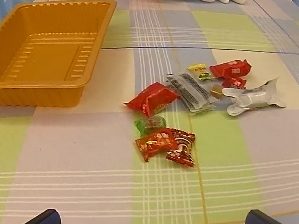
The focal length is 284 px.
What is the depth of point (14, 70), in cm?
45.2
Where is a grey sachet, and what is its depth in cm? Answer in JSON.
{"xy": [191, 90], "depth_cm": 39.7}
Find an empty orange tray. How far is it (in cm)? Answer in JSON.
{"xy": [24, 95], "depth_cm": 36.0}
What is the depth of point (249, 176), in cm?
33.1
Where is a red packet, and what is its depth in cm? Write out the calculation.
Location: (152, 98)
Edge pixels: (136, 111), (169, 88)
Span in pixels = √((169 − 136)² + (111 − 88)²) = 40 px
Real span ≈ 5.5 cm
Depth = focal length × real span ÷ span in pixels = 284 × 5.5 ÷ 40 = 39.0 cm
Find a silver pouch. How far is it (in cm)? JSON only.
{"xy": [254, 97], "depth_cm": 39.7}
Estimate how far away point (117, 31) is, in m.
0.544
